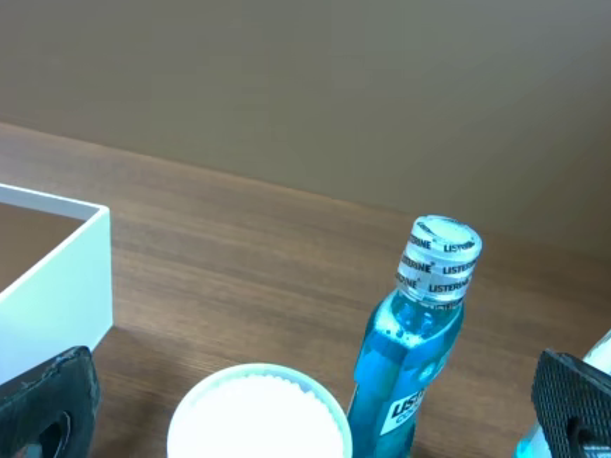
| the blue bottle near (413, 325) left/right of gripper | right |
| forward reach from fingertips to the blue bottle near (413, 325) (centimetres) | 8.9 |
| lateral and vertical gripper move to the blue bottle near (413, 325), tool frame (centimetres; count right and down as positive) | (3.7, 6.1) |
